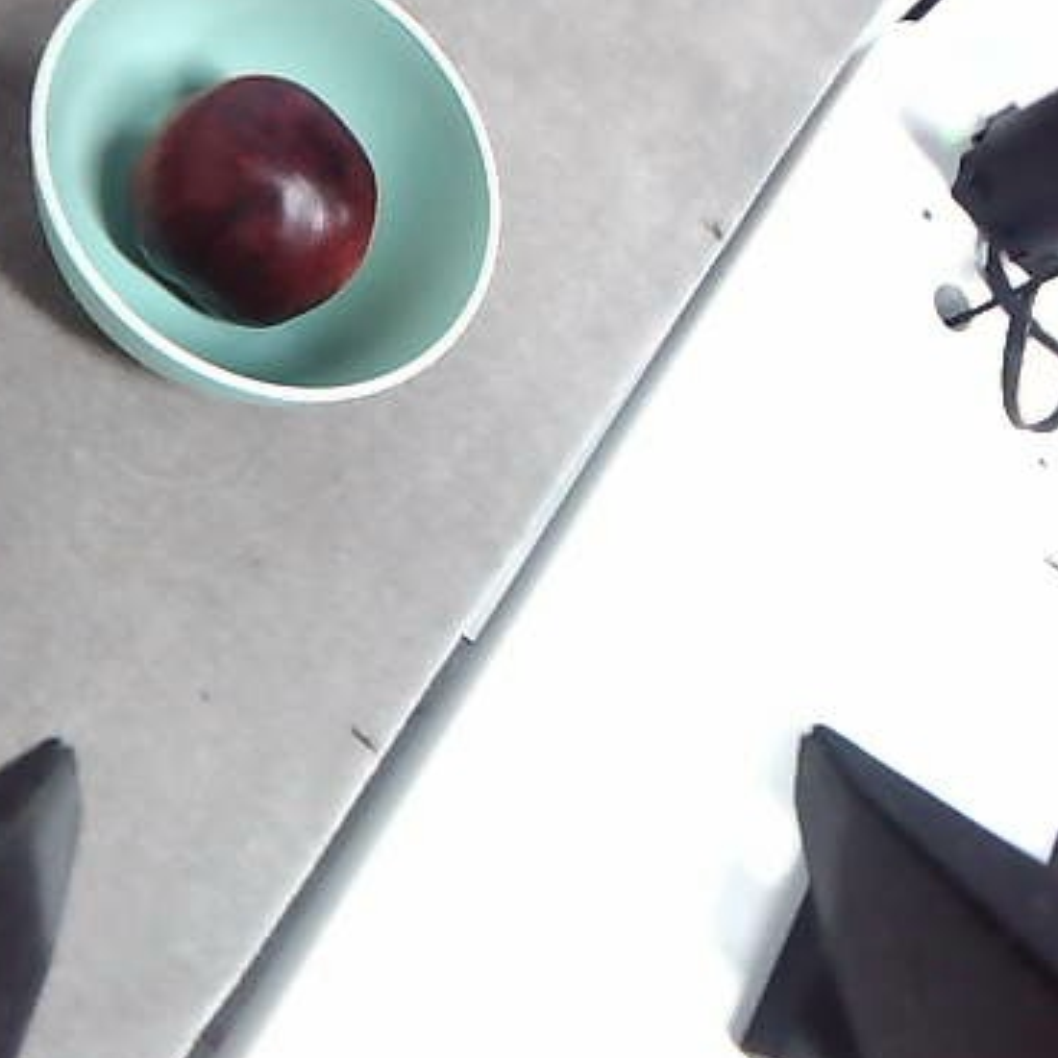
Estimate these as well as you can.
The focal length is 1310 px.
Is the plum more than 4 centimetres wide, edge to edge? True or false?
True

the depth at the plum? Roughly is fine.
Around 31 centimetres

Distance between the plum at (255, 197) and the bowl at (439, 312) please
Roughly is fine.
Around 6 centimetres

